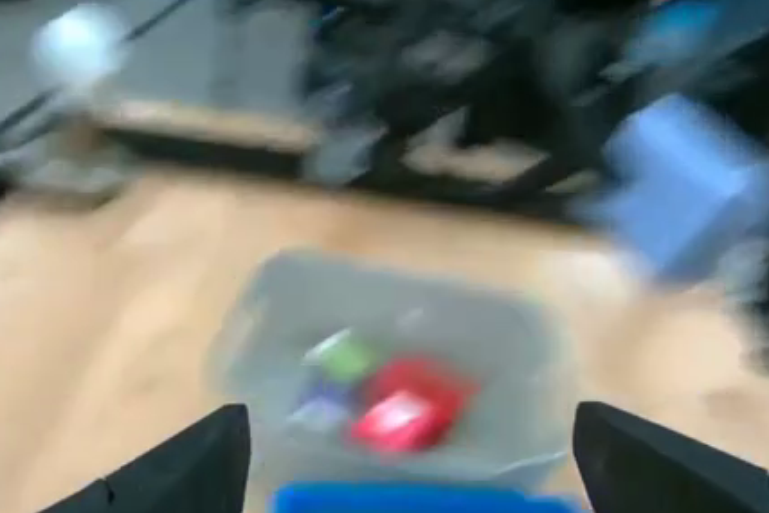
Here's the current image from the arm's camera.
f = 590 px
(1) gripper has to go right for the white bin located at [317, 296]?
Solution: Nope.
(2) From the fingertips, how far forward (along the gripper axis) is the white bin located at [317, 296]?
Solution: 27.6 cm.
